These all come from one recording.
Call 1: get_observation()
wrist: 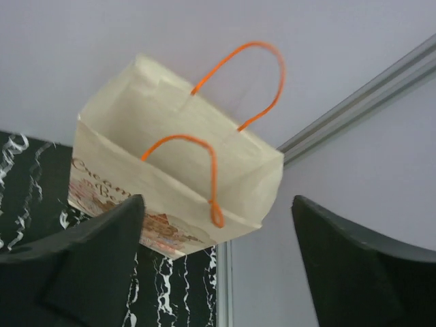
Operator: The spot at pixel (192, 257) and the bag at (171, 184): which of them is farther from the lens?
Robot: spot at pixel (192, 257)
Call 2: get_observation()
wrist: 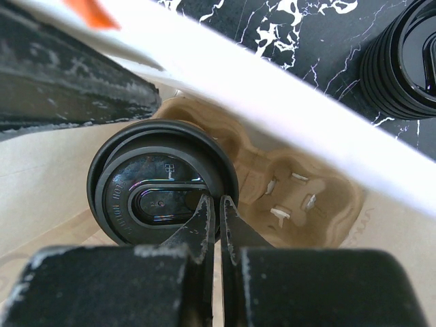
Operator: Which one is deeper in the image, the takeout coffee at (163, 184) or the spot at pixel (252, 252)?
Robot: takeout coffee at (163, 184)
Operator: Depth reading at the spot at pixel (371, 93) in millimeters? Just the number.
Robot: 242
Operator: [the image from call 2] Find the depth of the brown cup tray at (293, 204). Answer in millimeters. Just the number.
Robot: 264
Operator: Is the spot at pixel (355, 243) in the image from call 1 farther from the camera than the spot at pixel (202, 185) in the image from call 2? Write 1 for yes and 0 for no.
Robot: 0
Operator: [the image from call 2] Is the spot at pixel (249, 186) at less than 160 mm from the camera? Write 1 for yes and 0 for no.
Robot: 0
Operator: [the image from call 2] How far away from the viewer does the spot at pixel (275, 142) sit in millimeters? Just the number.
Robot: 276
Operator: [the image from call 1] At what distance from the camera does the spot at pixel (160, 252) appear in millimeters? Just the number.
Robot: 469
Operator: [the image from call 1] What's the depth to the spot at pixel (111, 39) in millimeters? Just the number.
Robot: 297
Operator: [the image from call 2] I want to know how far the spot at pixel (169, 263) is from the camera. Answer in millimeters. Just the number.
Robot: 34
